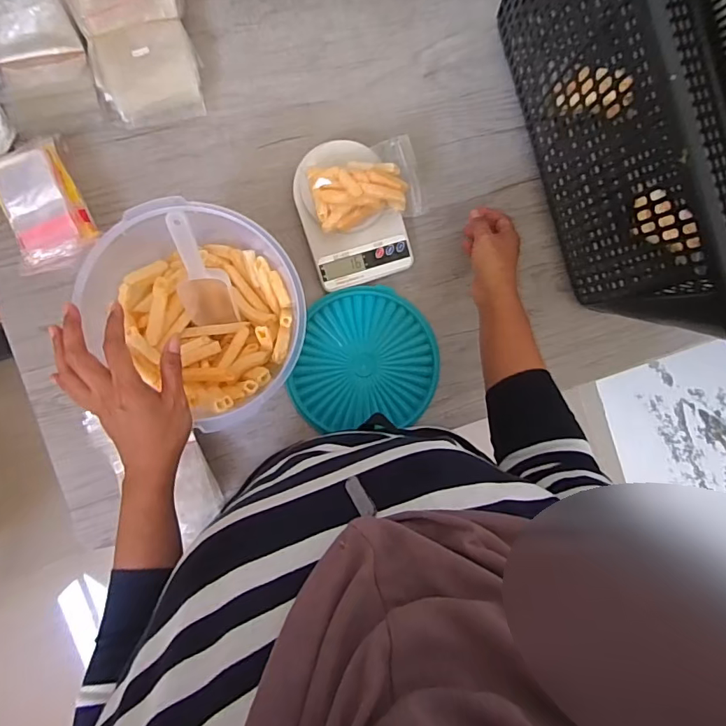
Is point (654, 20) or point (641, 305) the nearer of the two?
point (654, 20)

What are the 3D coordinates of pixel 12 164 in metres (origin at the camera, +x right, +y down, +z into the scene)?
(-0.409, -0.231, 0.560)

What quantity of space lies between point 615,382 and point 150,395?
1.245 meters

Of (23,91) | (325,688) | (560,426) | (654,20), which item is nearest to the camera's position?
(325,688)

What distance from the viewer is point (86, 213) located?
0.594m

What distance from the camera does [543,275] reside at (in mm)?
693

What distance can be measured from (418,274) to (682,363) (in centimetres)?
74.8

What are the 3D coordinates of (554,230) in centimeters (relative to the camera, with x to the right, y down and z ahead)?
(27.6, -19.1, 69.3)

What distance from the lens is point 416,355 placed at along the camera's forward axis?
0.671 meters

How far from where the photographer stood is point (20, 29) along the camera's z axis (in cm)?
55.8

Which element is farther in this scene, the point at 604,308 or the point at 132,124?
the point at 604,308

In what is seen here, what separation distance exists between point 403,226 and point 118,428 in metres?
0.427

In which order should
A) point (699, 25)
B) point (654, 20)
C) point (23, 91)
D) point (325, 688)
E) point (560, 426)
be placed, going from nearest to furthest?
point (325, 688)
point (654, 20)
point (560, 426)
point (23, 91)
point (699, 25)

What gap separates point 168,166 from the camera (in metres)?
0.637

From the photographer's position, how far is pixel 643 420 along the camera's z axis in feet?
4.106

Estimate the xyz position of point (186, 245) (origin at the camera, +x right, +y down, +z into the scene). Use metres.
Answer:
(-0.174, -0.115, 0.473)

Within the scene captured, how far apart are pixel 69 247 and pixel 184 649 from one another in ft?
1.647

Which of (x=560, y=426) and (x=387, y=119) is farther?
(x=387, y=119)

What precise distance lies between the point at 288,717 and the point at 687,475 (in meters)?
1.268

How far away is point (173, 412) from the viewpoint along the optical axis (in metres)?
0.438

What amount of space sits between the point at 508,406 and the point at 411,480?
0.253 metres

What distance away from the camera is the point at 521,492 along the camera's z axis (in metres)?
0.305

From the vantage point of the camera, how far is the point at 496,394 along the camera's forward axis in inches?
21.36
